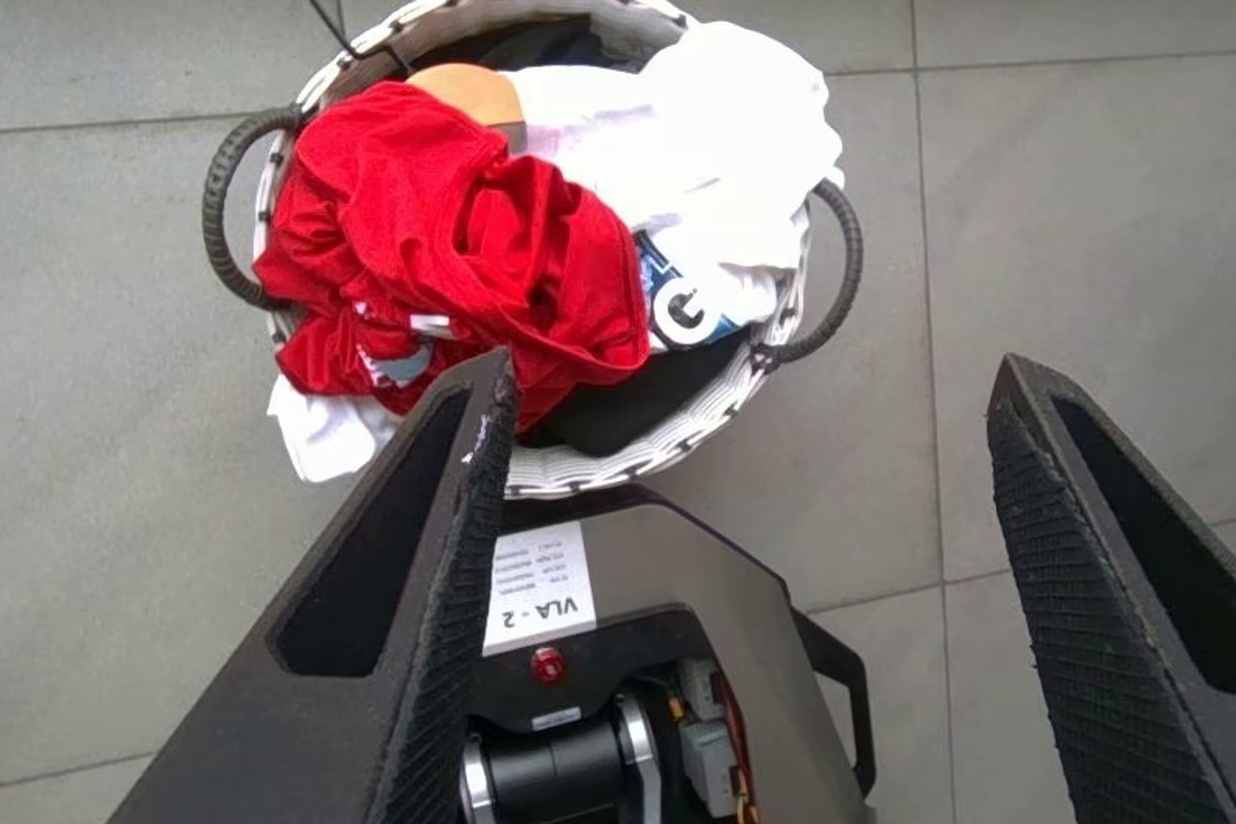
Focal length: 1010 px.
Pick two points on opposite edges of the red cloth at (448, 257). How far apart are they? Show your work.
True size ≈ 24.5 cm
Opposite edges: (273, 220), (643, 300)
Size in the image = √((643 − 273)² + (300 − 220)²) = 379 px
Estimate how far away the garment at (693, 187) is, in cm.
70.7
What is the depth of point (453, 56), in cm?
71.8
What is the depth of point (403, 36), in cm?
67.2
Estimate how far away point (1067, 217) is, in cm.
125.0
